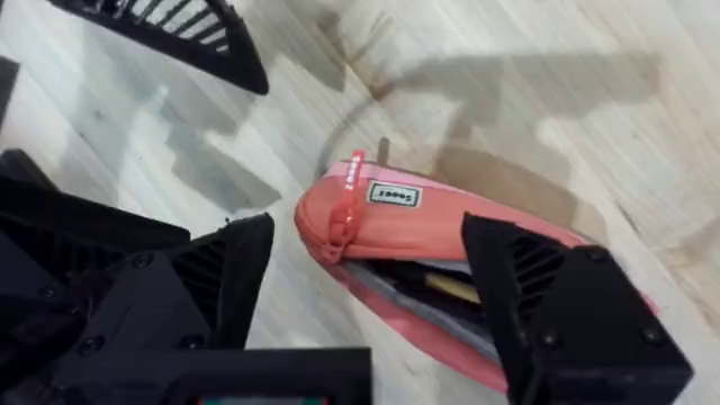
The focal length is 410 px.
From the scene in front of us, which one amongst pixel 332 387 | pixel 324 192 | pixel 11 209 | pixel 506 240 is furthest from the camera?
pixel 324 192

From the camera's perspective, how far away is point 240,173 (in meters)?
0.345

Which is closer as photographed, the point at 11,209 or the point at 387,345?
the point at 11,209

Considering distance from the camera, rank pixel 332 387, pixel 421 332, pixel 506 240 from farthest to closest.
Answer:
pixel 421 332 → pixel 506 240 → pixel 332 387

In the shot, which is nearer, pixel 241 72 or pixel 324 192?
pixel 241 72

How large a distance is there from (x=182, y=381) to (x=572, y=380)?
0.300ft

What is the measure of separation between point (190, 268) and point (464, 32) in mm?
235

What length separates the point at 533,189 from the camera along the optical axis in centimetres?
30.0

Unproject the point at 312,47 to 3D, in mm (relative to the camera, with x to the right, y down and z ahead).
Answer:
(-39, -111, 308)

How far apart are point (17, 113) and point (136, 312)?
370 mm

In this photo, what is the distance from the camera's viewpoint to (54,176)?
38.4 cm

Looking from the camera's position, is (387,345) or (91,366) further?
(387,345)

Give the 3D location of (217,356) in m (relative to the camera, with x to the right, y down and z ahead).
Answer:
(-0.037, 0.041, 0.105)

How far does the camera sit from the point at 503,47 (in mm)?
282

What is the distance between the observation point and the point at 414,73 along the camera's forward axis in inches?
11.72

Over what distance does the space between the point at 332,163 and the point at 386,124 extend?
53 millimetres

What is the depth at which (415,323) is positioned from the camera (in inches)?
10.04

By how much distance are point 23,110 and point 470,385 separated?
0.467 metres

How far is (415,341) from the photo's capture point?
0.260m

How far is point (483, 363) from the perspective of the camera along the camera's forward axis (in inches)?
9.98

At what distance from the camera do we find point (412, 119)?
0.306 meters

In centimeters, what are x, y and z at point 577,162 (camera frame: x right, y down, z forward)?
(15.0, -2.4, 29.0)

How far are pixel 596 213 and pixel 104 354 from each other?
0.990 ft
